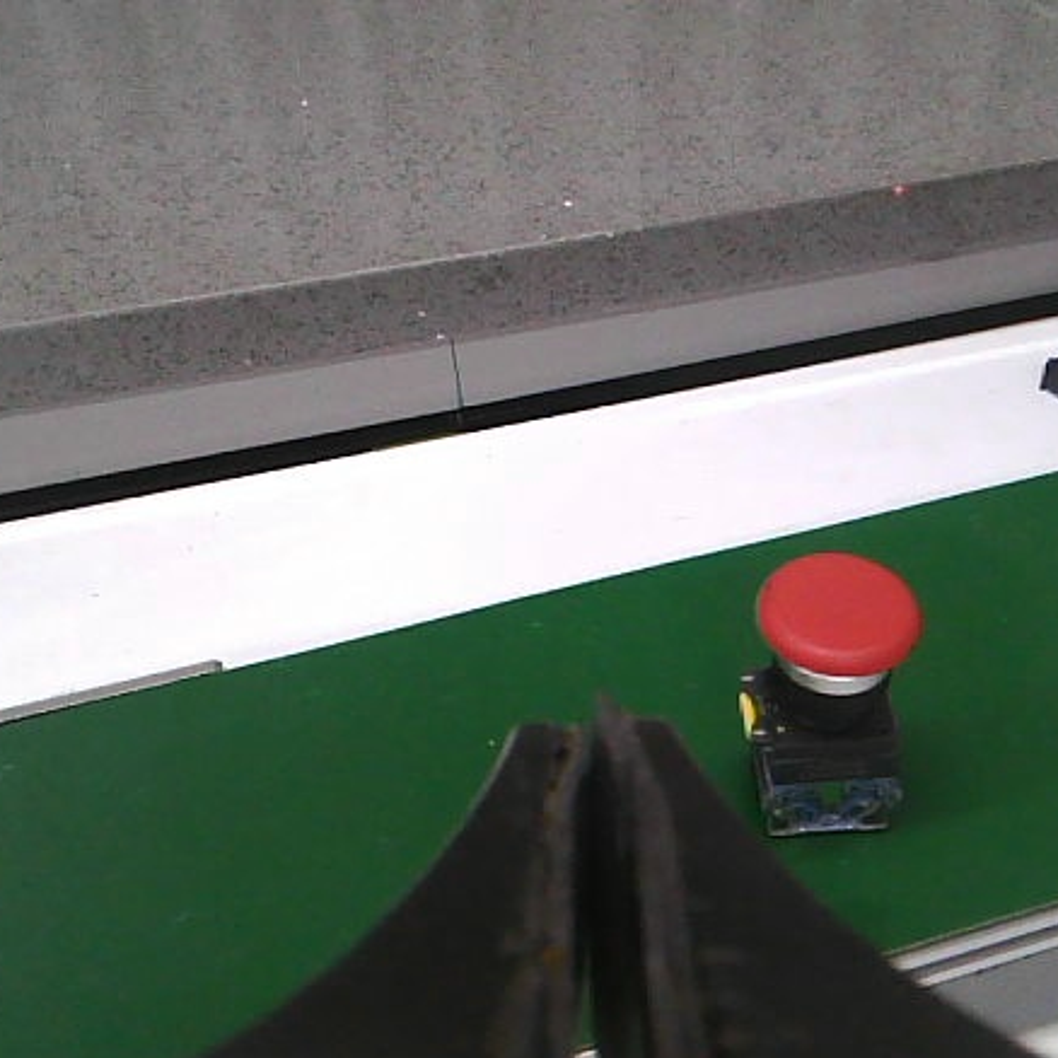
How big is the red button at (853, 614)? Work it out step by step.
True size ~ 3.8 cm
Opposite edges: (757, 614), (921, 614)
Apparent size = 921 - 757 = 164 px
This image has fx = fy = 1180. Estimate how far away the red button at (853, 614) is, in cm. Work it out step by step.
Depth = focal length * true size / apparent size = 1180 * 3.8 / 164 = 27.3 cm
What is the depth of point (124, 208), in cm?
55.1
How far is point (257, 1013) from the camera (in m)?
0.290
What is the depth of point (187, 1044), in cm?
28.5
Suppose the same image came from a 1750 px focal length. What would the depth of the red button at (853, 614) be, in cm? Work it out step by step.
Depth = focal length * true size / apparent size = 1750 * 3.8 / 164 = 40.5 cm
